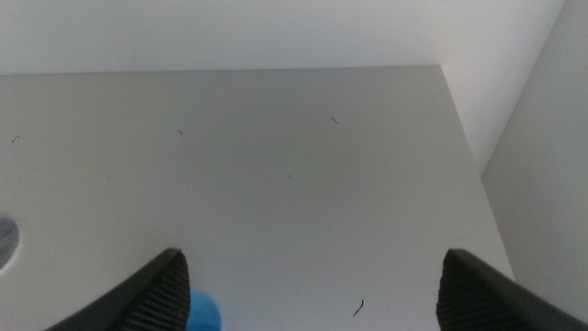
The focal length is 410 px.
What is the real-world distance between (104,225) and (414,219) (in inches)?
13.59

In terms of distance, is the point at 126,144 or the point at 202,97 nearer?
the point at 126,144

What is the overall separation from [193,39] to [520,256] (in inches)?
24.18

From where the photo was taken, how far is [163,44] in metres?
0.605

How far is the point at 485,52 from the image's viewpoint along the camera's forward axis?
0.603m

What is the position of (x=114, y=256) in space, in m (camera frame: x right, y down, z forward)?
(-0.185, 0.094, 0.445)

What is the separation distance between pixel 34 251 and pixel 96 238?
0.217 feet

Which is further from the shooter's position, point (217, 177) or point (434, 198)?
point (217, 177)

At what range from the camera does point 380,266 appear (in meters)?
0.419

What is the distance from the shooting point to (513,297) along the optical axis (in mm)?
88

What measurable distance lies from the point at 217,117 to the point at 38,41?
29.1 centimetres

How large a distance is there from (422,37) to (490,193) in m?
0.355

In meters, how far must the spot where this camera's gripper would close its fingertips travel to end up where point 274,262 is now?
0.317

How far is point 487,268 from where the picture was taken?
0.102m

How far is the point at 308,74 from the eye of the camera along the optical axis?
24.57 inches

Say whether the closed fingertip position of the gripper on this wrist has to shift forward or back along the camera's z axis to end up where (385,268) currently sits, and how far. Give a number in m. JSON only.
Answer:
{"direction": "forward", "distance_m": 0.297}

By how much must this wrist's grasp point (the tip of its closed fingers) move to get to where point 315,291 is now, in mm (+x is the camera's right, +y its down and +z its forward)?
(20, 88, 287)

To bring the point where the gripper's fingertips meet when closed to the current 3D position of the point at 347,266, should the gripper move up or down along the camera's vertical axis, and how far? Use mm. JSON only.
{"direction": "down", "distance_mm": 68}

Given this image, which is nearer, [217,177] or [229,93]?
[217,177]

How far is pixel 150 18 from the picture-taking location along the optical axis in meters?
0.572

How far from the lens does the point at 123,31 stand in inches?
23.20

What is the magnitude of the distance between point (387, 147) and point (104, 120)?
0.388 metres

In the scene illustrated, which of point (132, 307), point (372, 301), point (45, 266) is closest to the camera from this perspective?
point (132, 307)

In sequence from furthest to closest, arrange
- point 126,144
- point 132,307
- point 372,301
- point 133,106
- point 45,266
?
point 133,106 > point 126,144 > point 45,266 > point 372,301 > point 132,307

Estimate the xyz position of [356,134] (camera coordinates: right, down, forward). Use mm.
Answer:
(88, -43, 537)

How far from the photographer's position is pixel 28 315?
40.8 cm

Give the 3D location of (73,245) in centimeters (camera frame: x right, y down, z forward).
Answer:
(-23.5, 8.6, 45.6)
